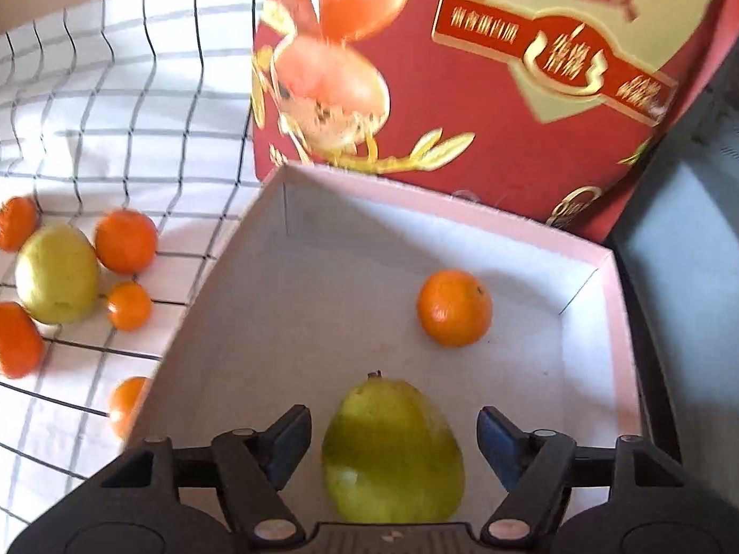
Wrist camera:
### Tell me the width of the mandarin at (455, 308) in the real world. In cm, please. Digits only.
4.2

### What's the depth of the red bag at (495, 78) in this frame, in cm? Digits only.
15.2

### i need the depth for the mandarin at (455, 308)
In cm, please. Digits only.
20.5

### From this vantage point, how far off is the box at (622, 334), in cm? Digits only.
17.3

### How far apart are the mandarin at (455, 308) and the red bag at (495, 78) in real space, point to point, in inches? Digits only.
4.6

